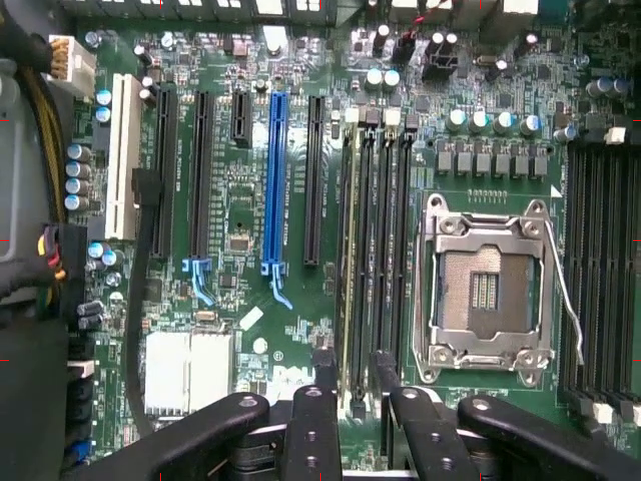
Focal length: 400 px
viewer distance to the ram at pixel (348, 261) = 8.5 in.
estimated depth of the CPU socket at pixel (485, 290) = 8.5 in.
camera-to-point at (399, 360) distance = 8.4 in.
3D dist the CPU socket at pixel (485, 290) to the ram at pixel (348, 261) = 3.0 in.
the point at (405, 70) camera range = 8.6 in.
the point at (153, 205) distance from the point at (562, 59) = 9.3 in.
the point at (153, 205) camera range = 7.8 in.
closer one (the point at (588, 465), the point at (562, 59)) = The point at (588, 465).
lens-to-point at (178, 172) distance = 8.6 in.
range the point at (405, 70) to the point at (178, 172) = 5.4 in.
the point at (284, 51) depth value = 8.6 in.
